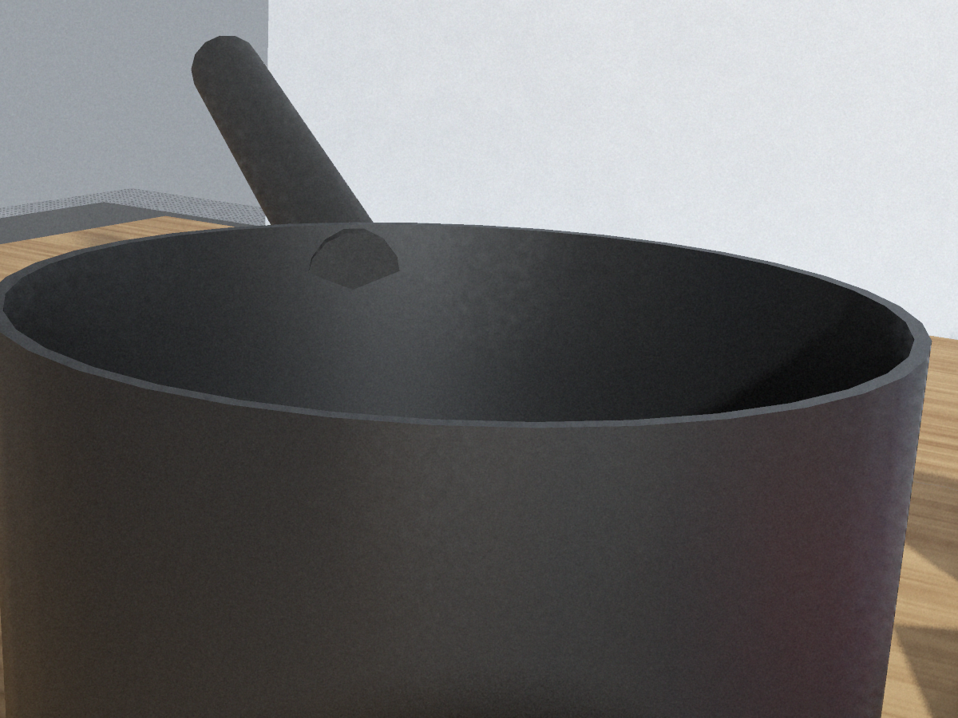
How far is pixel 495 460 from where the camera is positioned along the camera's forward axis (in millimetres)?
249

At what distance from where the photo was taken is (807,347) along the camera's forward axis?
1.215 feet

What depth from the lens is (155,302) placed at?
1.245ft

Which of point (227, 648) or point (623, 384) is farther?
point (623, 384)

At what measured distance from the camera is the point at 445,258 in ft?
1.347

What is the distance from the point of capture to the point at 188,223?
95.1 centimetres

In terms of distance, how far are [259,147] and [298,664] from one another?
0.231 meters

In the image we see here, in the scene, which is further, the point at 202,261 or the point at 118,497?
the point at 202,261

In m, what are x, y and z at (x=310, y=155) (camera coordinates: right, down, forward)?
(-0.043, -0.051, 0.450)

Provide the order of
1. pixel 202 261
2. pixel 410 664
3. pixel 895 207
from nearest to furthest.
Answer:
1. pixel 410 664
2. pixel 202 261
3. pixel 895 207

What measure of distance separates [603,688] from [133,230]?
2.303 ft

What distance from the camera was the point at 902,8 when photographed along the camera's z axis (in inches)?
33.29

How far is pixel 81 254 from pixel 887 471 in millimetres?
166

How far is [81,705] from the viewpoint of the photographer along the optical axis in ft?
0.932

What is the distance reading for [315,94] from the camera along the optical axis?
3.388ft

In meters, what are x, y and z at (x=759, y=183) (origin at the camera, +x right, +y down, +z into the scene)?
(0.142, -0.089, 0.900)
